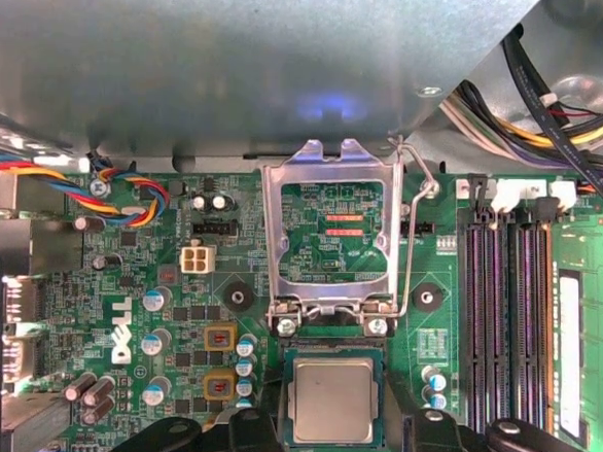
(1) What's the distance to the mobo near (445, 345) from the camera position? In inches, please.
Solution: Somewhere near 6.3 in.
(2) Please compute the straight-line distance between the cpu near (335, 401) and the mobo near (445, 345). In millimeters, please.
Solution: About 49 mm, straight-line.
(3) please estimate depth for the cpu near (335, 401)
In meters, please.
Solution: Roughly 0.152 m.
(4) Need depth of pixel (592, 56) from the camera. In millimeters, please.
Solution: Around 175 mm.
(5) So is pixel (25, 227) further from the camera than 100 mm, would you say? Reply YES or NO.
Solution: YES.
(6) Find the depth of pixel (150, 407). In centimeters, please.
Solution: Depth: 16.2 cm.
